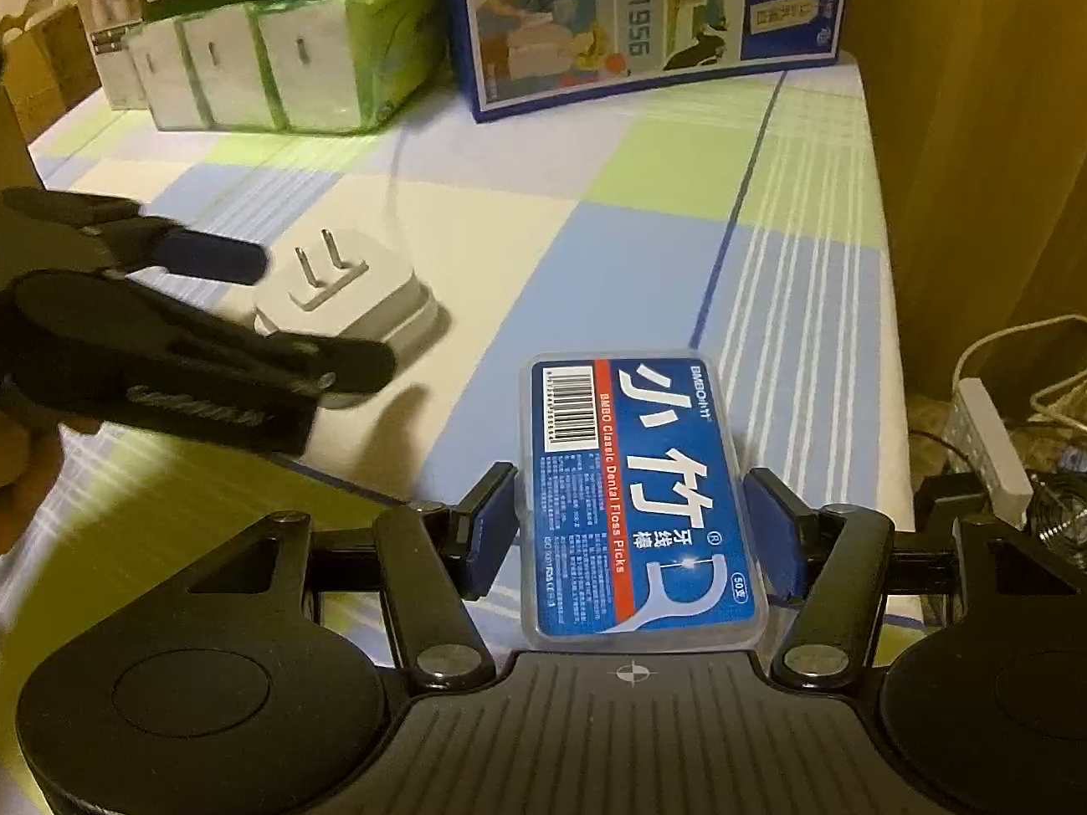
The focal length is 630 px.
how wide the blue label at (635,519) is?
4 centimetres.
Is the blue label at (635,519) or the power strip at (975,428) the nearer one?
The blue label.
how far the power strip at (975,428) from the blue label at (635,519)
50 centimetres.
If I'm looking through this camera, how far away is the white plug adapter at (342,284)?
22 centimetres.
